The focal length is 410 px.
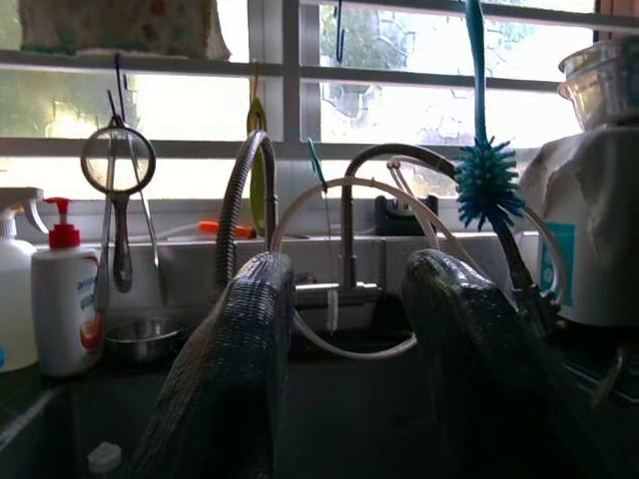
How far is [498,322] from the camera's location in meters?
0.07

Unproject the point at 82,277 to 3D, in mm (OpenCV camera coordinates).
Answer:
(-267, 48, 437)

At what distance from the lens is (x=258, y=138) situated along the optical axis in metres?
0.39

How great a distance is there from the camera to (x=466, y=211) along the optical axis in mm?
375

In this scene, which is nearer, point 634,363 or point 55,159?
point 634,363

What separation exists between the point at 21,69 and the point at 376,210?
0.50 m

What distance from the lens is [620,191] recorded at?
1.442 ft

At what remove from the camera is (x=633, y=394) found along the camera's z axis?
14.67 inches

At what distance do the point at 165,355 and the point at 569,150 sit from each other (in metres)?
0.55

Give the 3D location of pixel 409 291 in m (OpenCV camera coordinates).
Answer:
(0.022, 0.015, 0.101)

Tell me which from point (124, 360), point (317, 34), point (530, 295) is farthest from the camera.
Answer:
point (317, 34)

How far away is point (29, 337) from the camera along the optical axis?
43.5cm

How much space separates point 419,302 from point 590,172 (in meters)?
0.48

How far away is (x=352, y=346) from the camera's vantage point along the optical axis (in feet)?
1.62

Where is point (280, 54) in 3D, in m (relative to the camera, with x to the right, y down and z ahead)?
(-0.059, -0.248, 0.544)

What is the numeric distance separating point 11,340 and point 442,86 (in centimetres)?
64.9

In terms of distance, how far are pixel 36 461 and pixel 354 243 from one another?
396mm

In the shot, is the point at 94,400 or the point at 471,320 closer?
the point at 471,320

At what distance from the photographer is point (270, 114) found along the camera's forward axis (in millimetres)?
548

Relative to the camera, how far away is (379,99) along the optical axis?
600 mm

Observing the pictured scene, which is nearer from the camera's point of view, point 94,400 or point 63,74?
point 94,400

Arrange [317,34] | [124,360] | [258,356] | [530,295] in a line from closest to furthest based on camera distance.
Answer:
[258,356] < [530,295] < [124,360] < [317,34]

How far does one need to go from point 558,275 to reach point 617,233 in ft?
0.27
